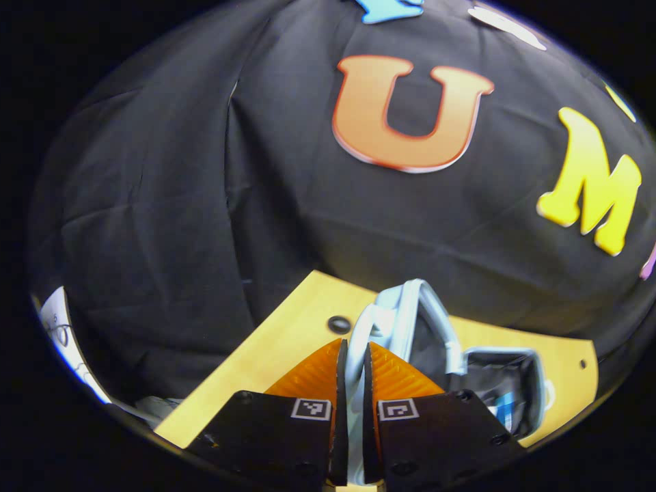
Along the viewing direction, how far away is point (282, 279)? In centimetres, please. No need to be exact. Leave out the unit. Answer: 62
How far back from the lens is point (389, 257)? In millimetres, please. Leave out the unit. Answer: 462
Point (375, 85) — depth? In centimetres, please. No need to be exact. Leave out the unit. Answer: 31
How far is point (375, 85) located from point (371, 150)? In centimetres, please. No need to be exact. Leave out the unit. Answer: 16
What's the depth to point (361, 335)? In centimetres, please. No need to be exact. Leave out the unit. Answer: 13
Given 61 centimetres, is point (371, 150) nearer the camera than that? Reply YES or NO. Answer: YES
